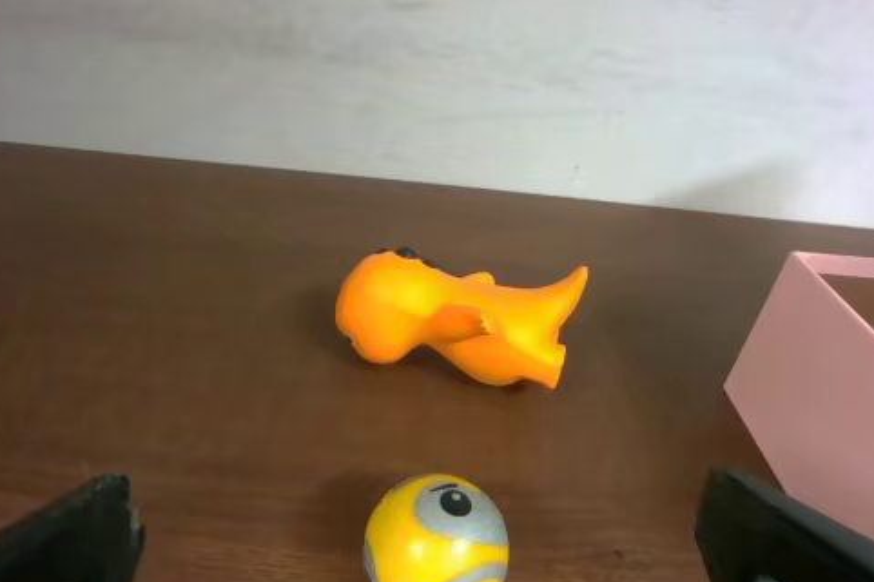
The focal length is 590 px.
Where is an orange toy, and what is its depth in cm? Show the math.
Location: (488, 325)
Edges: (338, 303), (560, 328)
Size in the image = √((560 - 338)² + (328 - 303)²) = 223 px
Real size ≈ 12.8 cm
Distance from the camera = focal length · real size / size in the image = 590 · 12.8 / 223 = 33.9 cm
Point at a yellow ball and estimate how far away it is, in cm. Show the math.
Location: (436, 530)
Edges: (365, 546), (506, 546)
Size in the image = 506 - 365 = 141 px
Real size ≈ 5.5 cm
Distance from the camera = focal length · real size / size in the image = 590 · 5.5 / 141 = 23.0 cm
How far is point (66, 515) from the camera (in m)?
0.078
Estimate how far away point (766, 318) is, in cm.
33.7
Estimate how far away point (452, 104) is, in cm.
57.7
